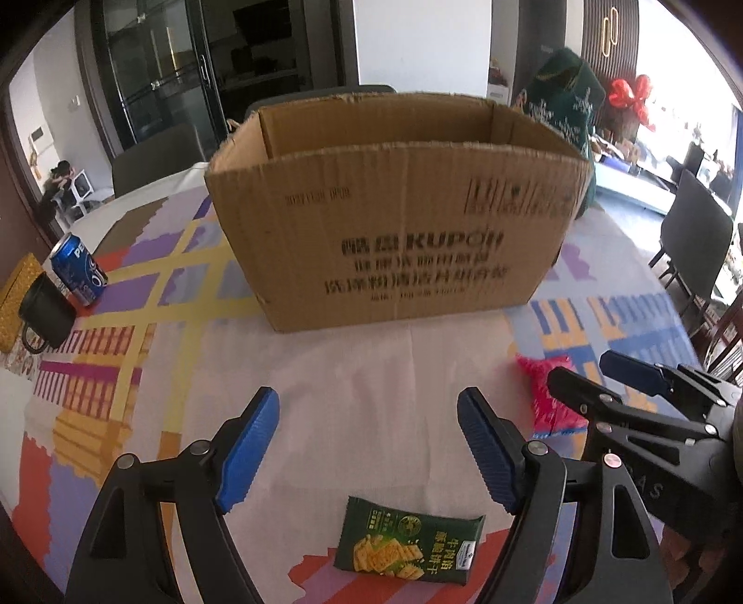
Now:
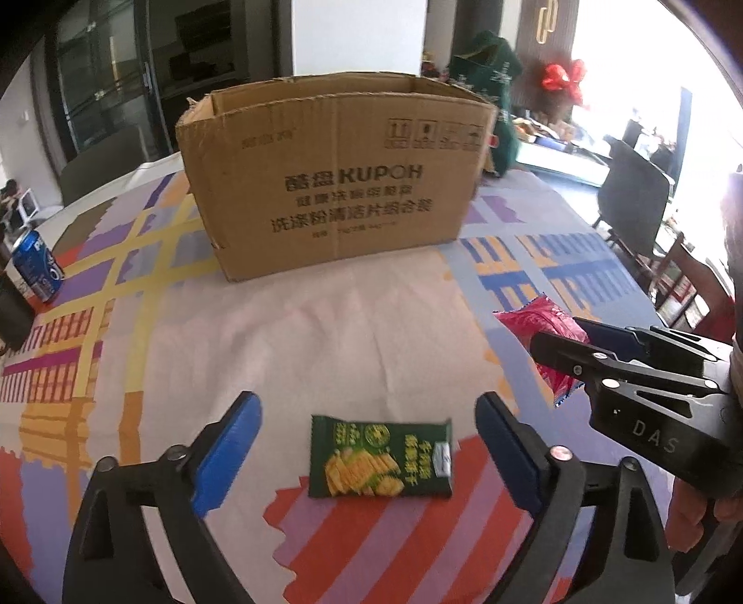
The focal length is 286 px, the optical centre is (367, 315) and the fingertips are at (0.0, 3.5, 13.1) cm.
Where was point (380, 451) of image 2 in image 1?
[409, 542]
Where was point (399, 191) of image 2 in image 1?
[473, 259]
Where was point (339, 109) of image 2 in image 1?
[411, 165]
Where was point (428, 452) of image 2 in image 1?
[454, 549]
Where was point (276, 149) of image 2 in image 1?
[330, 209]
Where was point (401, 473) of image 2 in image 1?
[424, 562]
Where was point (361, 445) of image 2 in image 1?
[392, 533]
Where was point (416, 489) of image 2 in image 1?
[434, 577]
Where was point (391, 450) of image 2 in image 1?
[419, 542]
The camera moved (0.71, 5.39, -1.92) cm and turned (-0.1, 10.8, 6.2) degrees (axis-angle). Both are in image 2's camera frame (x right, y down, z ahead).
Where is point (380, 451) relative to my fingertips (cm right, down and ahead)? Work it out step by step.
Same point in image 1: (409, 542)
Lens distortion: too large to triangulate
Estimated depth ≈ 15.3 cm
Right of the camera ≈ 0.7 cm
Down from the camera ≈ 7.9 cm
From the fingertips = (right, down, depth) − fingertips = (0.7, 7.9, 15.3) − (0.0, 3.5, 13.1) = (0.7, 4.4, 2.2) cm
Is that point where the fingertips would close? no
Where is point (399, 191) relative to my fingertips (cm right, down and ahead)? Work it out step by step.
Same point in image 1: (473, 259)
Lens distortion: too large to triangulate
Estimated depth ≈ 21.0 cm
Right of the camera ≈ 2.5 cm
Down from the camera ≈ -9.8 cm
From the fingertips = (right, down, depth) − fingertips = (2.5, -9.8, 21.0) − (0.0, 3.5, 13.1) = (2.5, -13.3, 7.9) cm
Is that point where the fingertips would close? no
